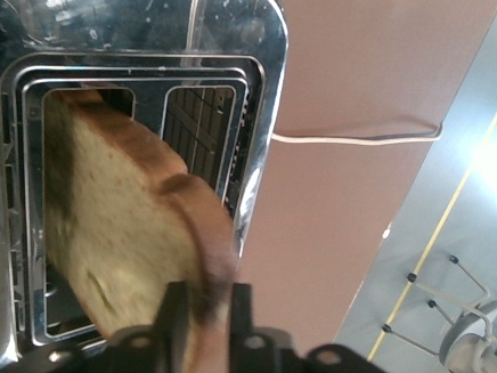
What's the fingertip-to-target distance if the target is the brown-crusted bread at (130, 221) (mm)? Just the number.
46
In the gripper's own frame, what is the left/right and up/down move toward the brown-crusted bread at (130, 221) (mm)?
left by 32, then up by 31
